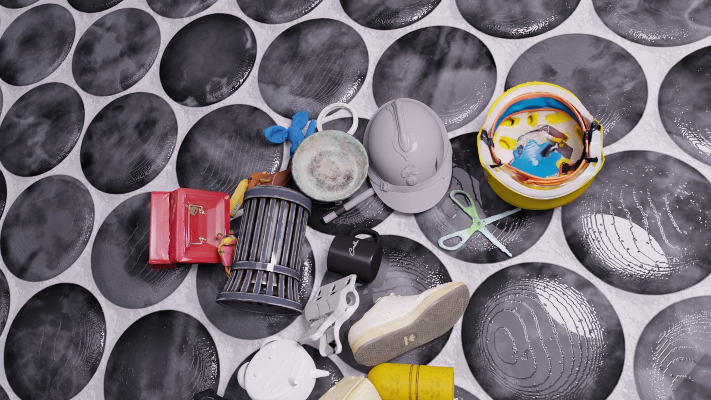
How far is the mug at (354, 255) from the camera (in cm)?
100.5
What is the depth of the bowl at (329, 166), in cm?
104.3
